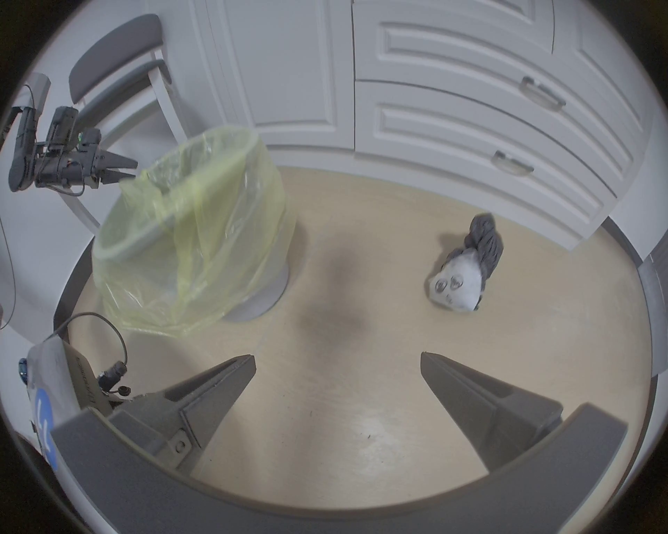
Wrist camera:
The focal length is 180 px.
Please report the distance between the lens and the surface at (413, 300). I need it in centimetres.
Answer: Depth: 30.0 cm.
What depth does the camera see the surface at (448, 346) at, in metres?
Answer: Somewhere near 0.251 m.
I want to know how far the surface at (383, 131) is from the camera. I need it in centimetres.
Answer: Estimated at 36.6 cm.
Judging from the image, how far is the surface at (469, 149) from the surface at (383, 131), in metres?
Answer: About 0.210 m apart.
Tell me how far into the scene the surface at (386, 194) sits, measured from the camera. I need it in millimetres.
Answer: Estimated at 460 mm.
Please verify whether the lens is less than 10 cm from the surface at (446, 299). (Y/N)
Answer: N
